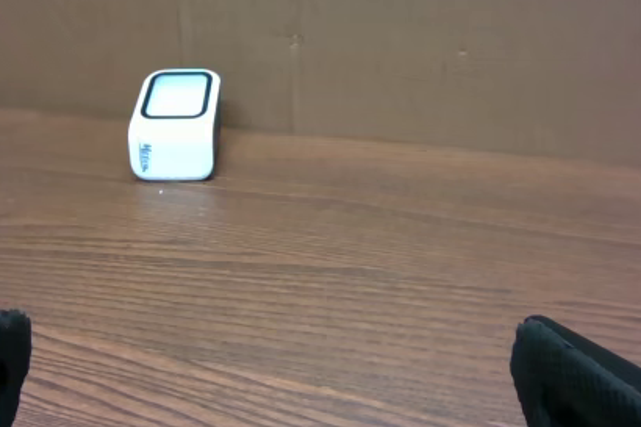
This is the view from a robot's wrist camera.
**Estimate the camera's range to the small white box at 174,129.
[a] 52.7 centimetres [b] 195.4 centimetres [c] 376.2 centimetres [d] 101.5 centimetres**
a

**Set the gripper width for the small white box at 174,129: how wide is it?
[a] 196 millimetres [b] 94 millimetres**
b

